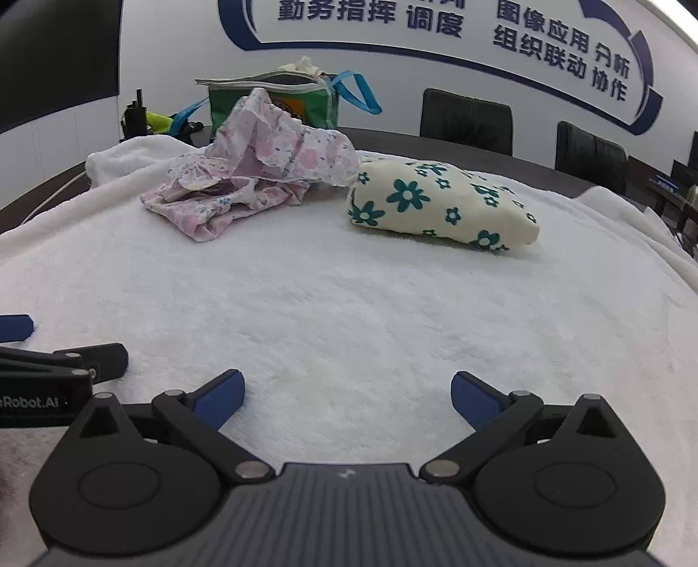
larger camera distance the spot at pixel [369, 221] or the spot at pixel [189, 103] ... The spot at pixel [189, 103]
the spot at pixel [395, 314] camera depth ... 20.4 cm
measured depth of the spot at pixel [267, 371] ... 16.0 cm
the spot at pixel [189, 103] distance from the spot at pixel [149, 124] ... 206.5 cm
